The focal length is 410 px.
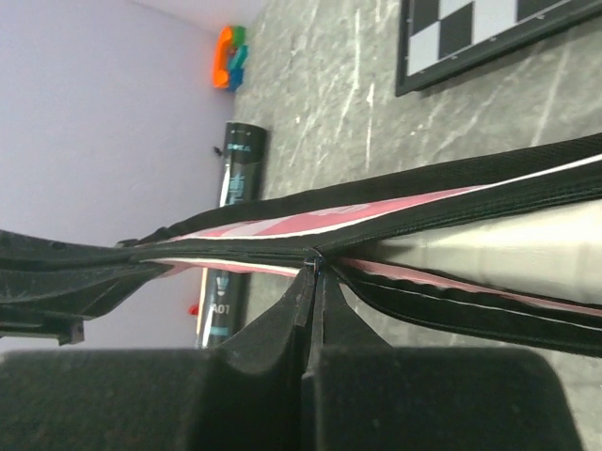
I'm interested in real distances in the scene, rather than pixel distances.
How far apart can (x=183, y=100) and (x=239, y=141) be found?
301 mm

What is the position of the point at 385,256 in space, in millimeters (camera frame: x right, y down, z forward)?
(30, 11, 142)

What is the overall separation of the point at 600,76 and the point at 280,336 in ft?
0.849

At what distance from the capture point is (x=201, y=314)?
0.745 meters

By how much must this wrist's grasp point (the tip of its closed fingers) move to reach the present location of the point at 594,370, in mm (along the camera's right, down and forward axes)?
(159, 64, 67)

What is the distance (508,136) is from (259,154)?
46.3cm

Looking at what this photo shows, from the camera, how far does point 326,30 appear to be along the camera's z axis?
54.7cm

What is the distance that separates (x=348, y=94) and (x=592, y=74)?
0.930 feet

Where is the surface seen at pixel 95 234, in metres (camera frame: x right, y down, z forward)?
(-0.391, 0.017, 0.808)

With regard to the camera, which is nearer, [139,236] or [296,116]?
[296,116]

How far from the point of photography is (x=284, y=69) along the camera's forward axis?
66.6 cm

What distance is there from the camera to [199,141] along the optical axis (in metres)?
0.908

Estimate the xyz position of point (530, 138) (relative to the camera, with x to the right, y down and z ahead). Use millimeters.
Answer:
(156, -59, 265)

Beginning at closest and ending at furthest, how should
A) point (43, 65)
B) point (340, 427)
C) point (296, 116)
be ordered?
point (340, 427) < point (296, 116) < point (43, 65)

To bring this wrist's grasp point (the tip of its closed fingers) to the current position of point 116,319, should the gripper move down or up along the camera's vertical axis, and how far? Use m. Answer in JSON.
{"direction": "down", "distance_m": 0.166}

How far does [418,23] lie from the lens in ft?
1.147

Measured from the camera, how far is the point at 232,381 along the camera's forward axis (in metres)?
0.041

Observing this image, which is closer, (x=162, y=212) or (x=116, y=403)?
(x=116, y=403)

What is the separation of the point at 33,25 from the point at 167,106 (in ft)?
0.845

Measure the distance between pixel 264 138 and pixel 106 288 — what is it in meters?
0.421

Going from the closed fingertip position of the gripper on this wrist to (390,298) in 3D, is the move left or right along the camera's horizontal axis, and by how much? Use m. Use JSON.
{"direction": "right", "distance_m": 0.025}

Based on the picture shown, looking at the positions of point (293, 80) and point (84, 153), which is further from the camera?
point (84, 153)

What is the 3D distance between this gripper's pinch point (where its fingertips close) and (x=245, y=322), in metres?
0.588

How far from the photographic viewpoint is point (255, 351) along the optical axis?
75mm

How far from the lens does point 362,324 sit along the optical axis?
3.55 inches

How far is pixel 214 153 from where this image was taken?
0.923 meters

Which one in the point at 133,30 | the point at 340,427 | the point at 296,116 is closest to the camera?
the point at 340,427
